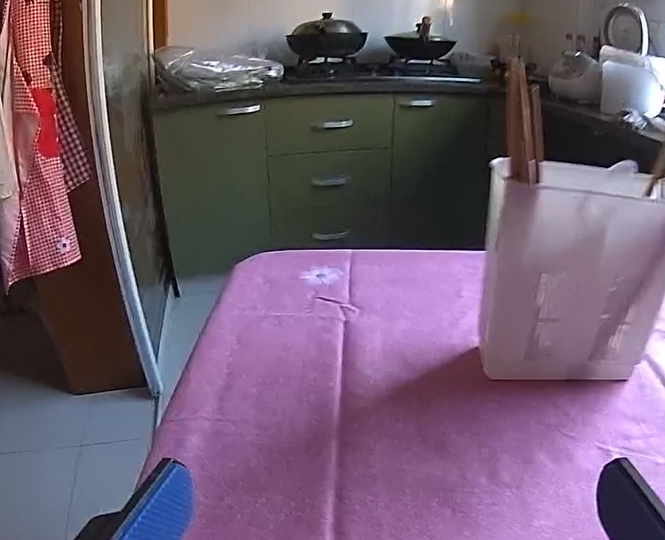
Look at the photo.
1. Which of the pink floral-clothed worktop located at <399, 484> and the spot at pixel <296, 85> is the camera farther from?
The spot at pixel <296, 85>
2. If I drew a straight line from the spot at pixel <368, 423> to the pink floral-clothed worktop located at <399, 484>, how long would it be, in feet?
0.2 feet
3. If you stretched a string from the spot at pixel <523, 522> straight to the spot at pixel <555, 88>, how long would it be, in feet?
5.4 feet
